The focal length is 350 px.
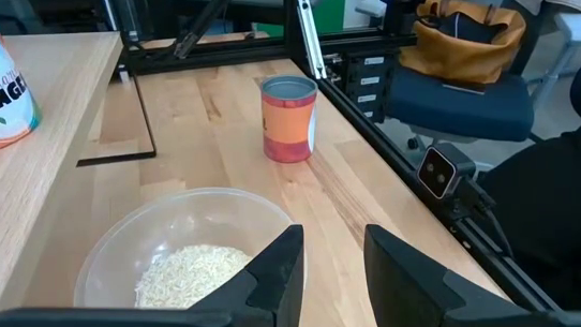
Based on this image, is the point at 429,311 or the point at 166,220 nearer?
the point at 429,311

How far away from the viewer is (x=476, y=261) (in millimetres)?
346

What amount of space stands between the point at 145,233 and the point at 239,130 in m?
0.247

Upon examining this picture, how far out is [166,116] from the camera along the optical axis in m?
0.558

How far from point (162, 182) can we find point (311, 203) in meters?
0.187

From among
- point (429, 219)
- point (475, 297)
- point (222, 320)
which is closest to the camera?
point (222, 320)

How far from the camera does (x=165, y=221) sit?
33.5 centimetres

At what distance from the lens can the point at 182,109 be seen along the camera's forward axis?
0.575 metres

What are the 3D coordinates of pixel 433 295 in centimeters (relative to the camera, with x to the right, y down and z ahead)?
(2.6, 2.4, 6.2)

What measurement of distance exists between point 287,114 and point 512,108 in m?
0.867

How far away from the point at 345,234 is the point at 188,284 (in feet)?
0.546

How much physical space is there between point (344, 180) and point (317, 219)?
0.256 feet

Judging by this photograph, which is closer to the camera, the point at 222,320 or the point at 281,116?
the point at 222,320

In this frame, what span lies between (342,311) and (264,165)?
0.222 metres

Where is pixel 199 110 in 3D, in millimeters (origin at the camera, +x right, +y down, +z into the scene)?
(-147, -85, 574)

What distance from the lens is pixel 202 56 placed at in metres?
0.693

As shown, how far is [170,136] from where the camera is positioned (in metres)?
0.514

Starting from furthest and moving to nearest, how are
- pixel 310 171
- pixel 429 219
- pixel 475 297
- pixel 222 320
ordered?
pixel 310 171 → pixel 429 219 → pixel 475 297 → pixel 222 320

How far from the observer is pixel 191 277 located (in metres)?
0.312

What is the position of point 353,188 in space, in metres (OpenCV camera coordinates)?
(0.079, 0.031, 0.432)

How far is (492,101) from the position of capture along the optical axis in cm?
102.5

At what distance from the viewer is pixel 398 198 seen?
417mm
